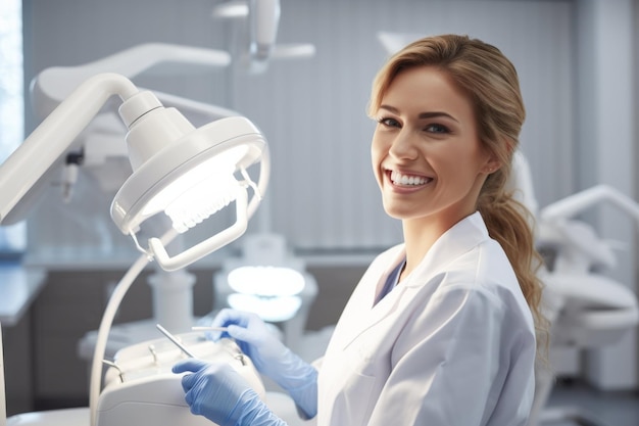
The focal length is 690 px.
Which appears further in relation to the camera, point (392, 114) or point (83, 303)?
point (83, 303)

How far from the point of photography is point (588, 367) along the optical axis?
3836mm

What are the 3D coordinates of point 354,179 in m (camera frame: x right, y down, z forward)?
(0.19, -0.18, 3.66)

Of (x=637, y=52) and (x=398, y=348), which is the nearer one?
(x=398, y=348)

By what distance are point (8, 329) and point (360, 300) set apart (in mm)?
2535

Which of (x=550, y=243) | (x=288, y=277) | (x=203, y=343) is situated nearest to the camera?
(x=203, y=343)

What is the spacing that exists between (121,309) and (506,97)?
2.68 metres

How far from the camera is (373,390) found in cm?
108

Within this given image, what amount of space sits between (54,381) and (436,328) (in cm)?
292

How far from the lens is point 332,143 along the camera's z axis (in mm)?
3643

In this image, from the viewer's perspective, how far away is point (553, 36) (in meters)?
3.78

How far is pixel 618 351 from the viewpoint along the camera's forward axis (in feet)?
12.1

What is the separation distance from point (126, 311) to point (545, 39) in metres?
2.64

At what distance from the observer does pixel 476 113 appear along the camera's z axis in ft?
3.72

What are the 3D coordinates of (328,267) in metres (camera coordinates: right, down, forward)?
(0.04, 0.28, 3.55)

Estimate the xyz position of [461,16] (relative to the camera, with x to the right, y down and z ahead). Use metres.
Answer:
(0.76, -1.05, 3.69)

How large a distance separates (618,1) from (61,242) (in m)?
3.10

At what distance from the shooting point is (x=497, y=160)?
3.89 feet

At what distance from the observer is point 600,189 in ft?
9.68

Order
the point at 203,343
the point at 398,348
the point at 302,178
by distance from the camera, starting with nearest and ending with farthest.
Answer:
1. the point at 398,348
2. the point at 203,343
3. the point at 302,178

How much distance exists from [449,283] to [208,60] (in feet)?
3.66

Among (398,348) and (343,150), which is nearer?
(398,348)

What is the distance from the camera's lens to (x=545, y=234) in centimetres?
301
